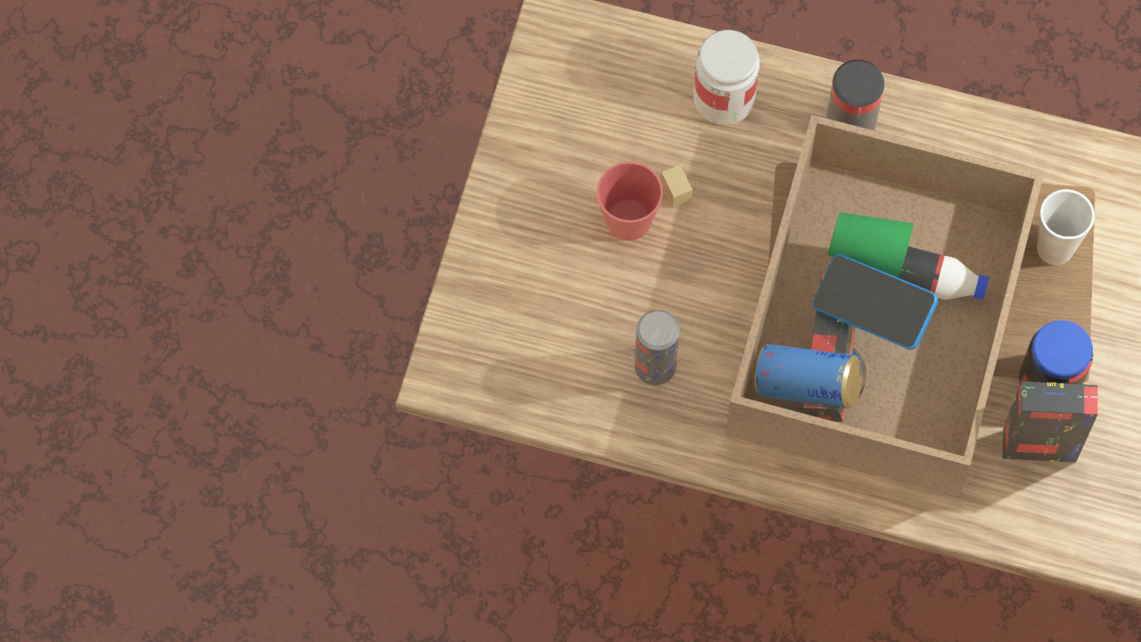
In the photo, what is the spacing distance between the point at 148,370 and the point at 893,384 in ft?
4.263

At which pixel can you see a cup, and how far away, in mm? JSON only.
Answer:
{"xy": [629, 199], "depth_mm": 4166}

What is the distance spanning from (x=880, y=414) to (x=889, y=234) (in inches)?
9.07

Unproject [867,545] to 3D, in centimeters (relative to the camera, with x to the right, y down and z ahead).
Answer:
(43.7, 32.9, 475.7)

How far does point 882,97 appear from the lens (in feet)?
13.860

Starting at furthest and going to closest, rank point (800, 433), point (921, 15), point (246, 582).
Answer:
point (921, 15) > point (246, 582) > point (800, 433)

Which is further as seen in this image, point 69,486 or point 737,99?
point 69,486

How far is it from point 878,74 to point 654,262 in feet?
1.217

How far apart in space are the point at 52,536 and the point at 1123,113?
175.7 centimetres

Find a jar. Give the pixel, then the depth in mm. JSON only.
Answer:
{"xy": [726, 77], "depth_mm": 4093}

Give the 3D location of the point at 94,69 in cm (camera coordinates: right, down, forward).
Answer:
(-74.1, -39.2, 503.7)

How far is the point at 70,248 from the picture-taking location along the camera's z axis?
492.7 centimetres

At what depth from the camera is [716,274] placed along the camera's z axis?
413.4 cm

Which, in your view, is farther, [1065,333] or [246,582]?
[246,582]

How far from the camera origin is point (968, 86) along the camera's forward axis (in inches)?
197.91

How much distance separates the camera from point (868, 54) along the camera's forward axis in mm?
5047

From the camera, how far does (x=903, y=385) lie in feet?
13.371

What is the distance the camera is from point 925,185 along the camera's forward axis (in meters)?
4.157

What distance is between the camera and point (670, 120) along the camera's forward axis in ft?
13.820
